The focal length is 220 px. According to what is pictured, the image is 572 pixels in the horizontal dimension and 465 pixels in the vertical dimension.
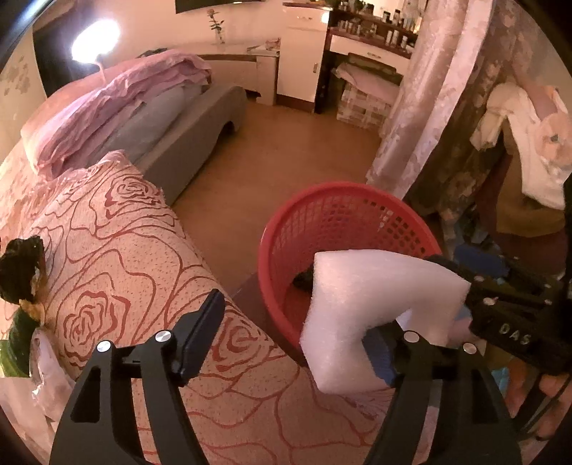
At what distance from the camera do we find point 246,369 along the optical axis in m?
0.110

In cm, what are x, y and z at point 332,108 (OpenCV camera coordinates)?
(35.1, -97.1, 141.7)

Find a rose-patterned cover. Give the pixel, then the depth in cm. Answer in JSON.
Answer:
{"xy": [125, 258], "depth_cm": 13.6}

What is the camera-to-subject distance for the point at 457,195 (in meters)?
0.672

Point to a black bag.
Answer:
(20,268)

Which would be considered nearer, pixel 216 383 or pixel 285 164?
pixel 216 383

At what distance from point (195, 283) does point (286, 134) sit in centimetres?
125.1

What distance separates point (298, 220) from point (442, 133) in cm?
52.3

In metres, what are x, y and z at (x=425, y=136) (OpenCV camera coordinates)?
(0.415, -0.304, 0.508)

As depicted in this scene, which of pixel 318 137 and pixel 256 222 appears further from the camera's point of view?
pixel 318 137

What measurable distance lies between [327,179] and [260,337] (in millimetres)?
1001

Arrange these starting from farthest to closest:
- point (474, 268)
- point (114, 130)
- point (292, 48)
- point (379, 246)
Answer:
point (292, 48), point (114, 130), point (379, 246), point (474, 268)

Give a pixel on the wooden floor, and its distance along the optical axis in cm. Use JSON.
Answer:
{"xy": [293, 150], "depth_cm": 113.1}

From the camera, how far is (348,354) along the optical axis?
89mm

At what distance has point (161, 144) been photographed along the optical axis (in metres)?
0.716

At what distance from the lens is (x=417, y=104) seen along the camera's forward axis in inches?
19.21

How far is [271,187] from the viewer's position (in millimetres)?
987

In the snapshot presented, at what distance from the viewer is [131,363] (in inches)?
2.26

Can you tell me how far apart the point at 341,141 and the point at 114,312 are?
1.356 meters

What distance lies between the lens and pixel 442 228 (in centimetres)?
90.5
